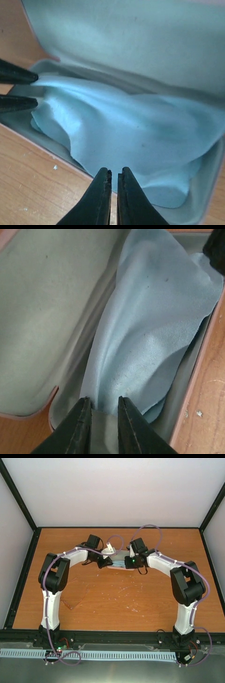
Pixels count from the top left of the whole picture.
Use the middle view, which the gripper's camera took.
is the camera less than 0.1 meters away from the surface at 106,289
A: No B: Yes
Answer: A
Range to the surface at 192,282?
A: 0.199 meters B: 0.119 meters C: 0.332 meters
Answer: B
How far away from the viewer does the light blue cloth at 150,322 sit?
A: 0.037 meters B: 0.115 meters C: 0.065 meters
Answer: B
Which is farther out, the surface at 120,358 or the surface at 201,378?
A: the surface at 201,378 B: the surface at 120,358
Answer: A
From this vantage point, how far off is the surface at 84,350?
A: 0.277 meters B: 0.127 meters
Answer: B
Not the pixel distance, the real one: how far is the light blue cloth at 150,322 from the surface at 84,350?
A: 0.048 meters B: 0.029 meters C: 0.018 meters
Answer: A
What distance is the surface at 157,257 from the camera at?
A: 0.326 meters B: 0.206 meters C: 0.130 meters
Answer: C
